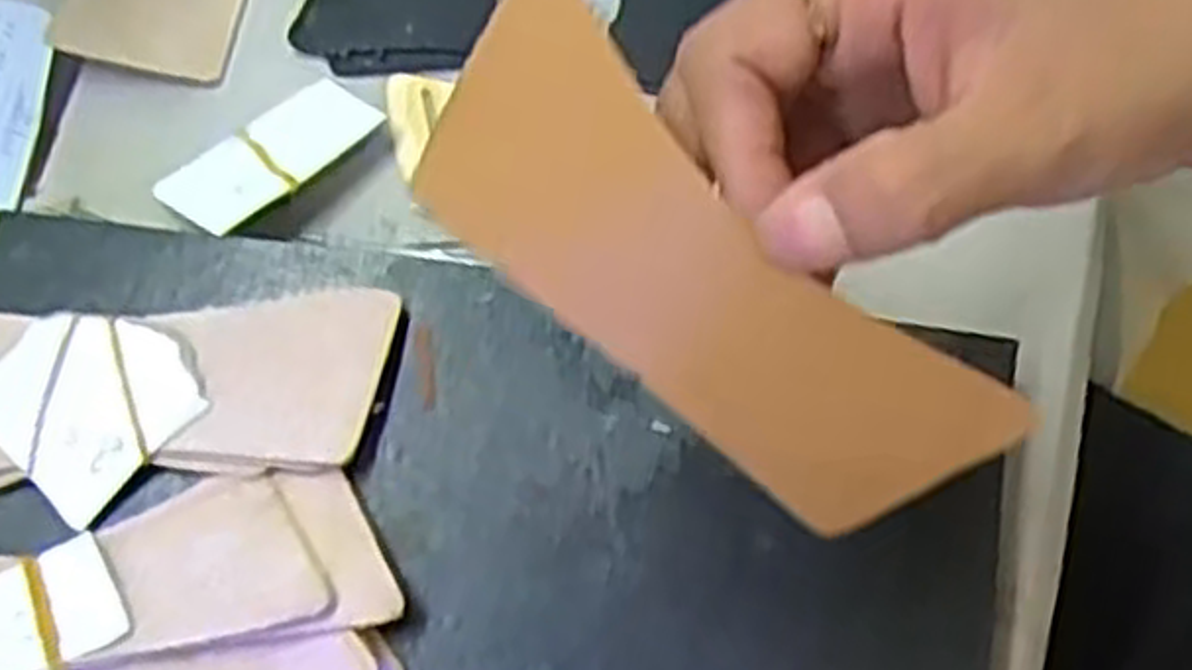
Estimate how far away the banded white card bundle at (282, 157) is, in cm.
43.1
